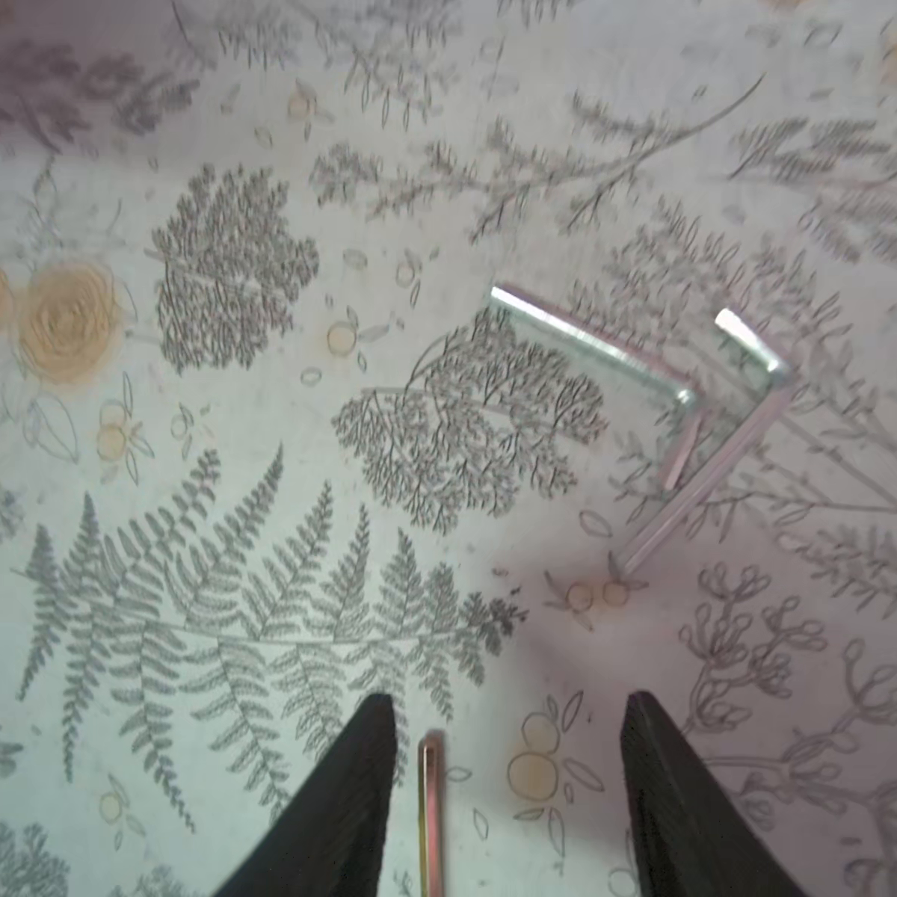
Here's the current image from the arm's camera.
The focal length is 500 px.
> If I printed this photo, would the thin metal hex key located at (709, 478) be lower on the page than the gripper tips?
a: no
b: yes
a
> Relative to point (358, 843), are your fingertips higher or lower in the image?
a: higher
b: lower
a
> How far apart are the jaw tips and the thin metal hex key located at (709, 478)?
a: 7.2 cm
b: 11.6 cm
a
